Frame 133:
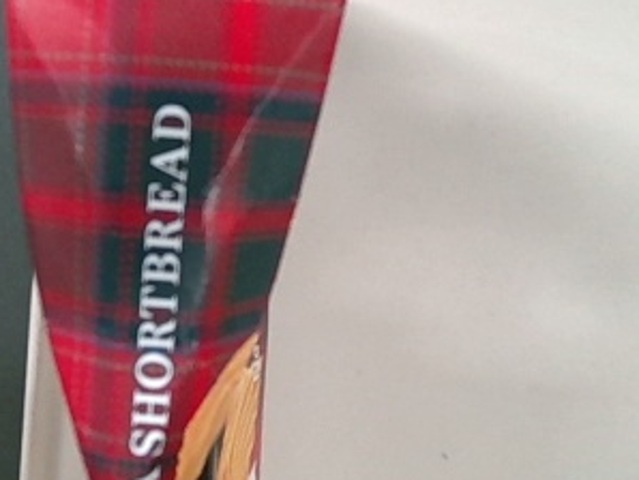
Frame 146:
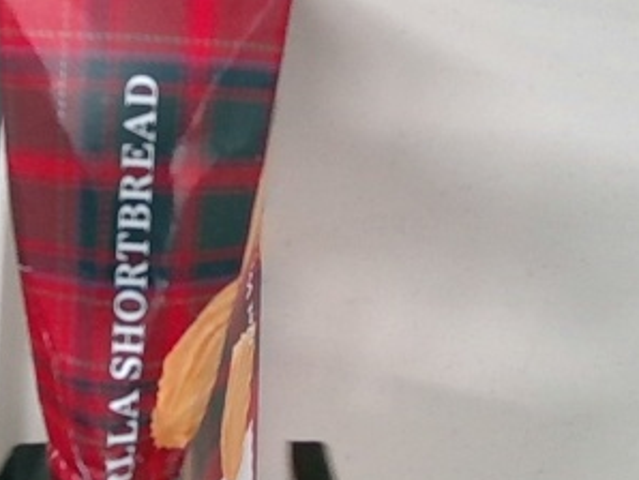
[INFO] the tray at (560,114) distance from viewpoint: 0.229 m
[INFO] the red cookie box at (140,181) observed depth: 0.104 m
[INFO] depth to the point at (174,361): 0.114 m
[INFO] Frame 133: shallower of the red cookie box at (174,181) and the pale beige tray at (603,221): the red cookie box
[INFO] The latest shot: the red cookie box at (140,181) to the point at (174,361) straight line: 0.026 m
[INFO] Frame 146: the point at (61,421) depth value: 0.116 m
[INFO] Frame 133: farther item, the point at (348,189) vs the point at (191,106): the point at (348,189)
